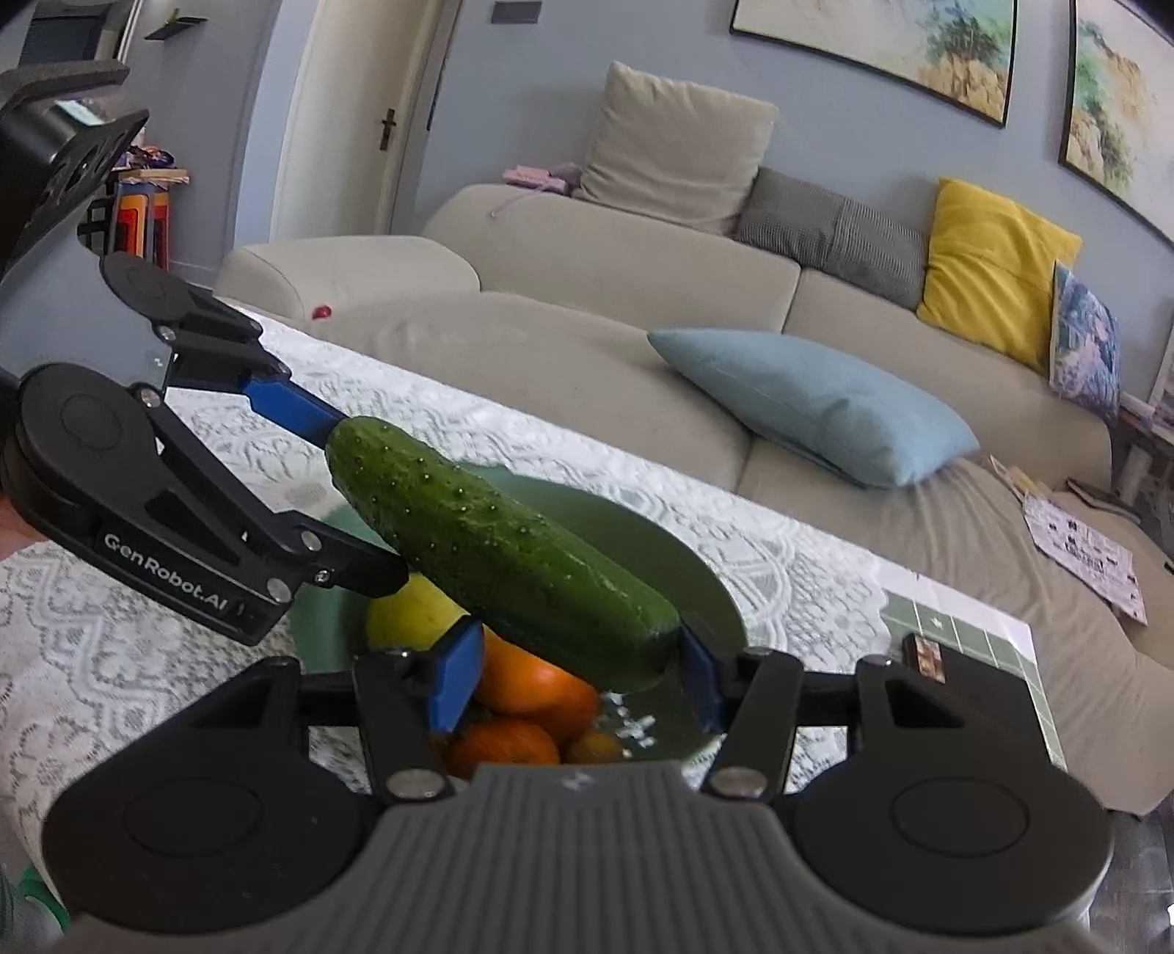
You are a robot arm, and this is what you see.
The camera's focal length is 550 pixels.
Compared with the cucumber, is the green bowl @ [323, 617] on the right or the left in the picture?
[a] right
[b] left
[b] left

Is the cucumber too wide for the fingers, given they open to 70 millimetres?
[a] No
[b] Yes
[a] No

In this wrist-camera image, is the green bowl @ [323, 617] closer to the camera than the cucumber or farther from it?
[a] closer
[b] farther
[b] farther

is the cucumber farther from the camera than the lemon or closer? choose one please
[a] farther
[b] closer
[b] closer

